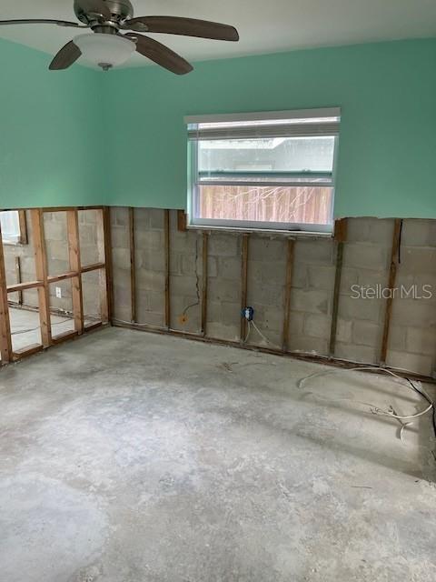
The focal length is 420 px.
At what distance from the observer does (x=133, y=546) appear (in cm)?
189

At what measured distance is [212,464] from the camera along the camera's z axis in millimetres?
2475

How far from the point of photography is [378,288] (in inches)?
143

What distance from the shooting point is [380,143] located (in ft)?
11.2

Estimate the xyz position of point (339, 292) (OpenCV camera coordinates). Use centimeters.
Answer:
(110, 1, 378)

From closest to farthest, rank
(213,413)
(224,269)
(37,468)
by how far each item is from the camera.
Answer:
(37,468)
(213,413)
(224,269)

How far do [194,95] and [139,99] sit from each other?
2.07 ft

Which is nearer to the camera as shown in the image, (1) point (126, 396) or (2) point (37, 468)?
(2) point (37, 468)

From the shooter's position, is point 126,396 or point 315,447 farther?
point 126,396

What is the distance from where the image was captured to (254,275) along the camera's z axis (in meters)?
4.11

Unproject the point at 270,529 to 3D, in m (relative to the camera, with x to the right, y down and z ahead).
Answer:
(0.25, 1.14, 2.00)

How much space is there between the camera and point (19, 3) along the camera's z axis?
2.68 meters

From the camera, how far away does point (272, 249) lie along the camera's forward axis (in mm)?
3969

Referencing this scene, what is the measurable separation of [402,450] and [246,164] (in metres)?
2.73

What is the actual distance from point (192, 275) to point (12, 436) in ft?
7.51

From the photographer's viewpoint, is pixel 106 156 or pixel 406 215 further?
pixel 106 156

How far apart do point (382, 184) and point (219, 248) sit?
5.28ft

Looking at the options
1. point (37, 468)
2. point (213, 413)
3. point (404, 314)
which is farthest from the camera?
point (404, 314)

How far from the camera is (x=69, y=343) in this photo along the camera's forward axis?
14.5 feet

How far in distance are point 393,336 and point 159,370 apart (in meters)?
2.10

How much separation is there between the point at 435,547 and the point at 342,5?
3.06 metres

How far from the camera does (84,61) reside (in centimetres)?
397

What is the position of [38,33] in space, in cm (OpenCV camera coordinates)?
(-138, -198, 321)
